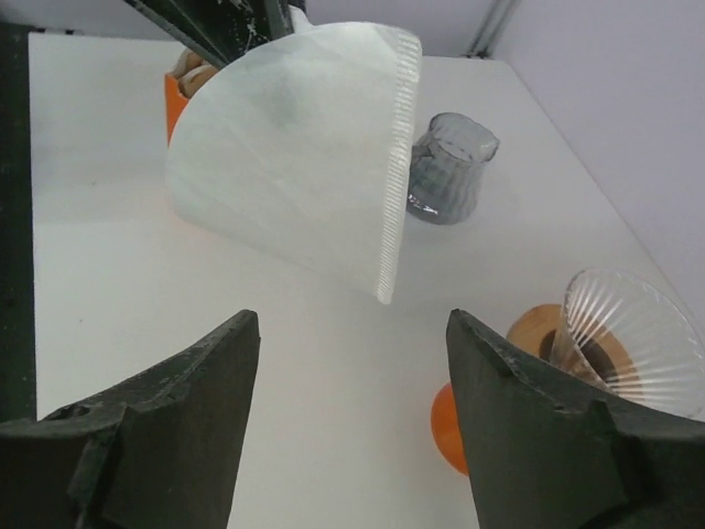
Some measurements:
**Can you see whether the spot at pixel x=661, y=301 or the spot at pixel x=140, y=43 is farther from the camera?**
The spot at pixel x=140, y=43, I'd say.

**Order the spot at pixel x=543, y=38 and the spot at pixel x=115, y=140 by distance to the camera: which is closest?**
I'd say the spot at pixel x=115, y=140.

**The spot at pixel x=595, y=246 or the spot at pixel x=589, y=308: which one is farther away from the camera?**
Probably the spot at pixel x=595, y=246.

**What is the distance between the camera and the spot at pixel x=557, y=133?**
Roughly 0.743 m from the viewpoint.

